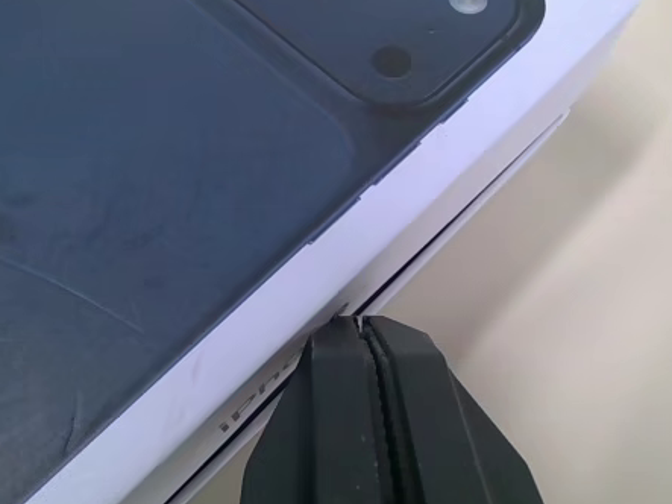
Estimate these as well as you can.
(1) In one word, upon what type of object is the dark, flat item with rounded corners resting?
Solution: Box
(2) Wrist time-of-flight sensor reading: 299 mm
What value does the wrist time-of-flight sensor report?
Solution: 299 mm
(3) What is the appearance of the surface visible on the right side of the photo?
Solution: It is a plain, smooth, beige surface.
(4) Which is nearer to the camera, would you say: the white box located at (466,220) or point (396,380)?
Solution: Point (396,380)
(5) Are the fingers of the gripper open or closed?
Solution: Closed, or very nearly so
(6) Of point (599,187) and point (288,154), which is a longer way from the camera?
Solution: Point (599,187)
